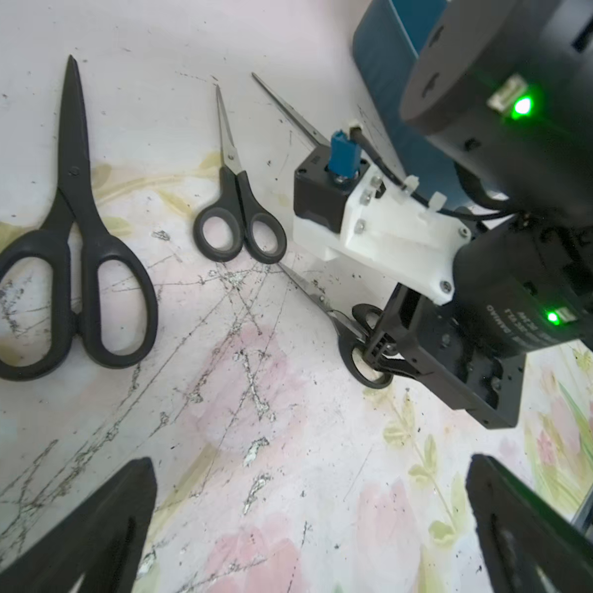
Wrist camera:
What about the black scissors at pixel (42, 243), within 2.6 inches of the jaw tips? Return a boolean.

False

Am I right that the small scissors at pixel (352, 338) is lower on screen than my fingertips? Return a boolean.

False

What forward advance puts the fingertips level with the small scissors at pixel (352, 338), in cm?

14.3 centimeters

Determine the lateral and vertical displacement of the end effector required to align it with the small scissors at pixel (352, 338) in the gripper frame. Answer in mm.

Right by 31 millimeters, then down by 55 millimeters

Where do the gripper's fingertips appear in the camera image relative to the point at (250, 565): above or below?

Above

